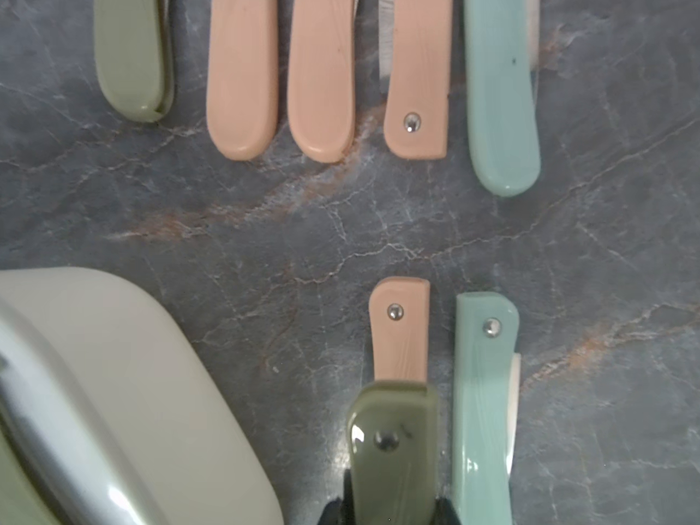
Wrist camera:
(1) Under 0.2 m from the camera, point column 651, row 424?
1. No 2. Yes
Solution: 2
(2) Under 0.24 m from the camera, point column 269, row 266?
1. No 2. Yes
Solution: 2
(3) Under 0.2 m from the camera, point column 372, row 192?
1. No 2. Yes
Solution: 2
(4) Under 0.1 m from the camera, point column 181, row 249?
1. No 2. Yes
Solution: 1
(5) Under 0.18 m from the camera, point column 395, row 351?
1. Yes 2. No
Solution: 1
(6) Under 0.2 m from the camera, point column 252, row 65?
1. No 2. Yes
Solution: 2
